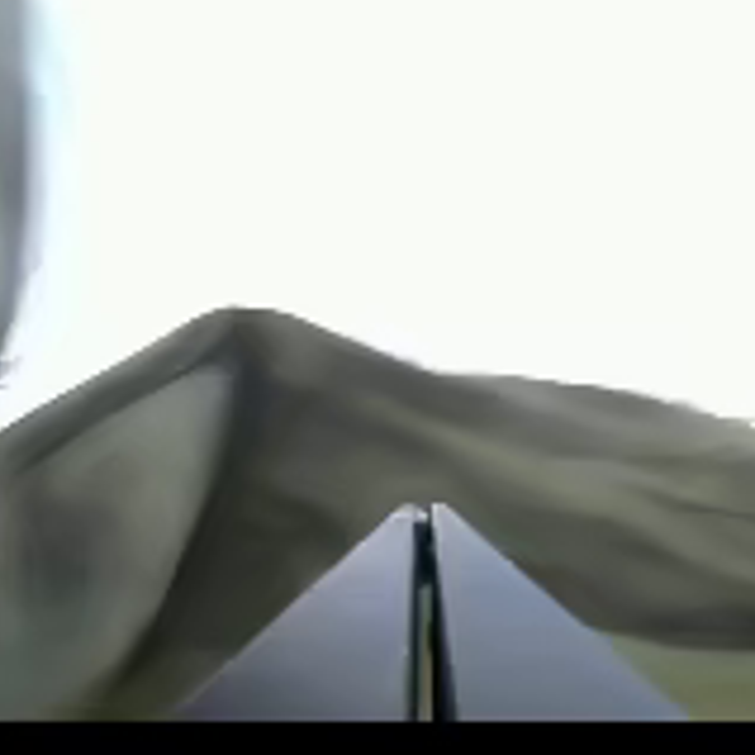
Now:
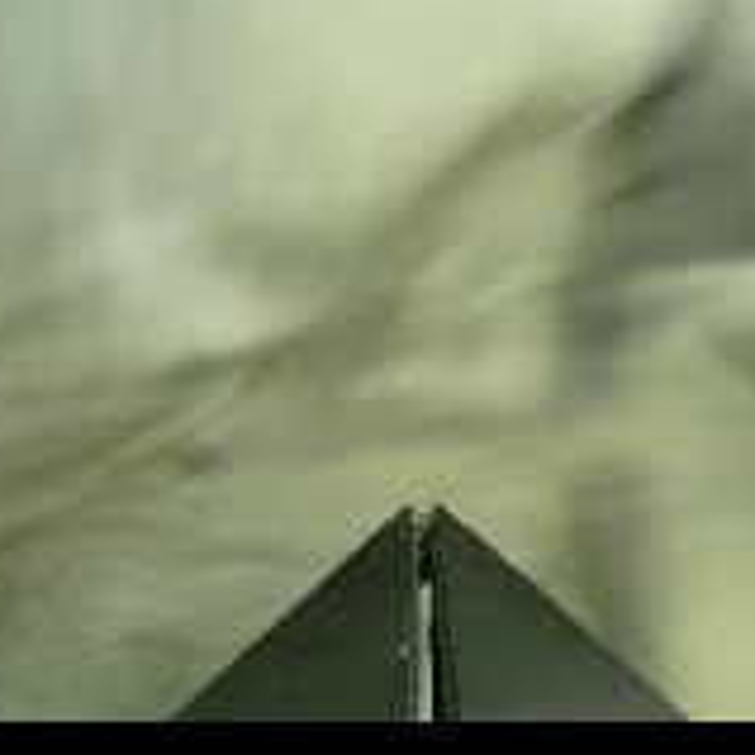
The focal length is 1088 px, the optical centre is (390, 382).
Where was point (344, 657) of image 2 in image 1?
on the gripper
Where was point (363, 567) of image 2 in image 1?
on the gripper
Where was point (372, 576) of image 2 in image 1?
on the gripper
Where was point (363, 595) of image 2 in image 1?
on the gripper
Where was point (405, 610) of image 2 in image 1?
on the gripper
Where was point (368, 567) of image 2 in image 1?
on the gripper
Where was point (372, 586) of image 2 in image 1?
on the gripper
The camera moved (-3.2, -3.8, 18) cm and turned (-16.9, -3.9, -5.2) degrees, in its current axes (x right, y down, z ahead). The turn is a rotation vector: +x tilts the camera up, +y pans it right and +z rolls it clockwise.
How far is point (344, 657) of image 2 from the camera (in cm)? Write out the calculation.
In image 1: it moves with the camera, so can't triangulate
Depth ≈ 13.4 cm
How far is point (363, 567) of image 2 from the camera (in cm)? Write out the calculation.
In image 1: it moves with the camera, so can't triangulate
Depth ≈ 16.4 cm
